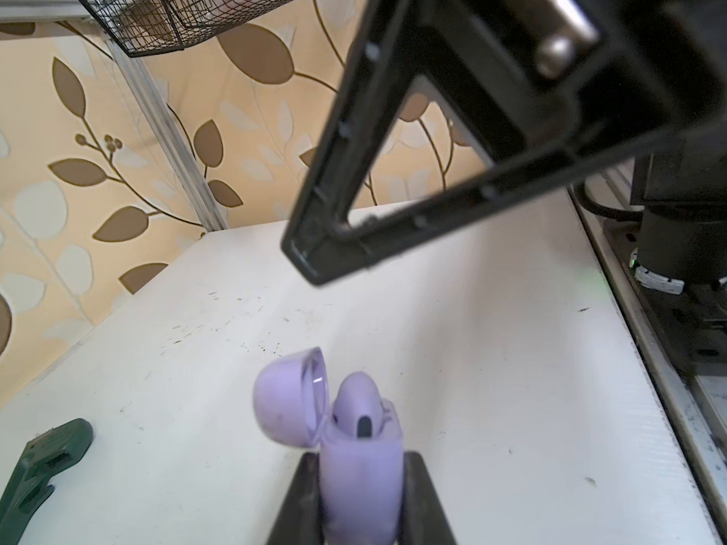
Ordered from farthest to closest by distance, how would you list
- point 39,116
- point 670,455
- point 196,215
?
1. point 196,215
2. point 39,116
3. point 670,455

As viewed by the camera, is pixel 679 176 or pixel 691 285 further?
pixel 691 285

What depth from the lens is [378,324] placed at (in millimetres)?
357

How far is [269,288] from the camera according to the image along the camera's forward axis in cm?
48.2

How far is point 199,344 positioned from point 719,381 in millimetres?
480

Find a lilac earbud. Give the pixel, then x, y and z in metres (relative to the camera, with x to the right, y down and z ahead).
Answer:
[358, 402], at (-0.001, 0.031, 0.085)

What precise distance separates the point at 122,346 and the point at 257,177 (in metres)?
0.409

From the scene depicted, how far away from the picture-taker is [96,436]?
341mm

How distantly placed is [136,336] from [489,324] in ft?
1.568

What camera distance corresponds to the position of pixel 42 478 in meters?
0.304

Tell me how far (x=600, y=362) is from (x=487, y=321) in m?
0.090

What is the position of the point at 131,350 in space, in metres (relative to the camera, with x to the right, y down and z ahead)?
(-0.314, 0.099, 0.456)

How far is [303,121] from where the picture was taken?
64.5cm

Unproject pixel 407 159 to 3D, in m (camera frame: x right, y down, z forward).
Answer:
(0.079, -0.192, 0.626)

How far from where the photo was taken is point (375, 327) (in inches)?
13.94

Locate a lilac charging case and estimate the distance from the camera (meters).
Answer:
(360, 480), 0.072 meters

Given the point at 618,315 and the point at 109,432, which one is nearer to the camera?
the point at 618,315

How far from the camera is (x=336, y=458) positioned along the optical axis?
7.4 centimetres

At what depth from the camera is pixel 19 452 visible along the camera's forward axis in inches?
14.13
